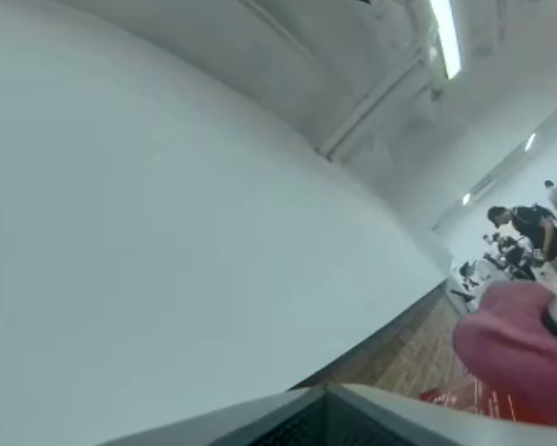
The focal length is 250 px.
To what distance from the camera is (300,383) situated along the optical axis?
33.3 centimetres

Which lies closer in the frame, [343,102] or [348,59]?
[348,59]

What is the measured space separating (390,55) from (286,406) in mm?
2772

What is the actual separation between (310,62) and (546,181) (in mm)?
3937

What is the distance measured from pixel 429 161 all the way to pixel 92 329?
3629 mm

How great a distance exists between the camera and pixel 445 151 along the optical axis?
9.265ft

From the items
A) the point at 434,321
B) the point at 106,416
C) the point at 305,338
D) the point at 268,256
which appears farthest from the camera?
the point at 434,321

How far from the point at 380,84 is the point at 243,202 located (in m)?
1.87

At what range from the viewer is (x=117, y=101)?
0.59 metres

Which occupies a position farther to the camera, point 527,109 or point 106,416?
point 527,109

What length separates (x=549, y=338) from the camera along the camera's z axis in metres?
0.07

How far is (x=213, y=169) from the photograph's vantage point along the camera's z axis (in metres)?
0.66

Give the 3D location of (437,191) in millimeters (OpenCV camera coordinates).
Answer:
(2115, -491, 3012)

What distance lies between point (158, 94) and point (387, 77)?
5.874ft

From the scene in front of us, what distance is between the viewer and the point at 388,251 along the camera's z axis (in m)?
1.33

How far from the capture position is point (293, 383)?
319 millimetres

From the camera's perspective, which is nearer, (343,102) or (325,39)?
(325,39)

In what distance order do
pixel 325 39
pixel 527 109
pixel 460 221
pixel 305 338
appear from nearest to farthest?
pixel 305 338, pixel 325 39, pixel 527 109, pixel 460 221

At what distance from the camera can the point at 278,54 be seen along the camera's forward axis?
1.65 metres

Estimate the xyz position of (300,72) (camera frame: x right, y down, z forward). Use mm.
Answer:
(136, -1154, 1825)

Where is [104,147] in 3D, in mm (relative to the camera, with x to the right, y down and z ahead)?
(-325, -147, 438)

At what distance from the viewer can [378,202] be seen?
2.53m

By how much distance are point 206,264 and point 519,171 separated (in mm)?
4652
